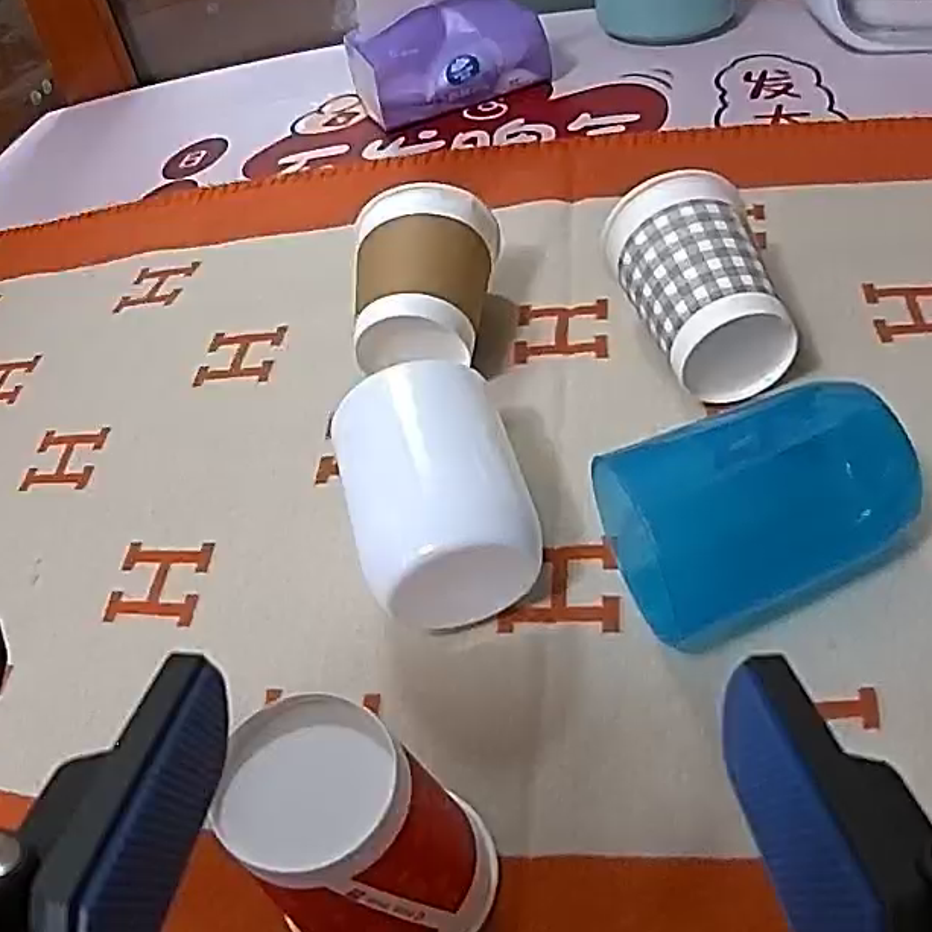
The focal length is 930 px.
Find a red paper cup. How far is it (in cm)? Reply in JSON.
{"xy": [374, 847], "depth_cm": 20.9}
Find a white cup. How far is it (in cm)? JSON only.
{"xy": [435, 490], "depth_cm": 31.9}
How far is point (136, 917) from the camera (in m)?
0.081
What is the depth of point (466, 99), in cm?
64.9
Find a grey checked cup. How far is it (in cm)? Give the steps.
Position in the image: (701, 285)
Edges: (637, 316), (764, 261)
Apparent span = sqrt((764 - 637)^2 + (316 - 261)^2) = 138 px
Actual span ≈ 5.9 cm
Depth = focal length * actual span / apparent span = 930 * 5.9 / 138 = 39.8 cm
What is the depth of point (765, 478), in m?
0.288
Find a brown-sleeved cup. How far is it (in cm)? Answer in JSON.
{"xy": [423, 277], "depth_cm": 41.2}
